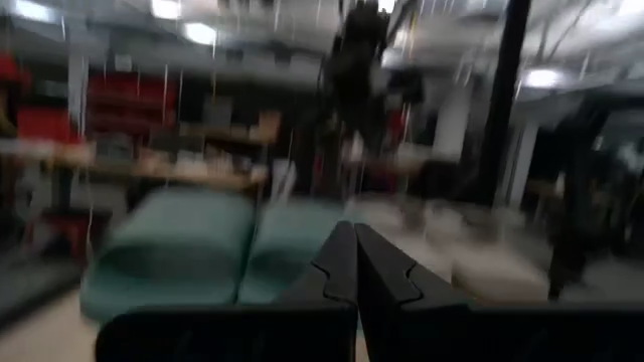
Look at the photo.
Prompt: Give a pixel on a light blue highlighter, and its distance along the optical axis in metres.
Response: not in the image

Prompt: need distance the point at (x=214, y=37) to the point at (x=182, y=55)
In metres, please. Just the number.
Response: 0.46

Prompt: Give the pixel coordinates of any teal slides.
Response: (x=172, y=250)

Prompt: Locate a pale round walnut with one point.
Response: not in this picture

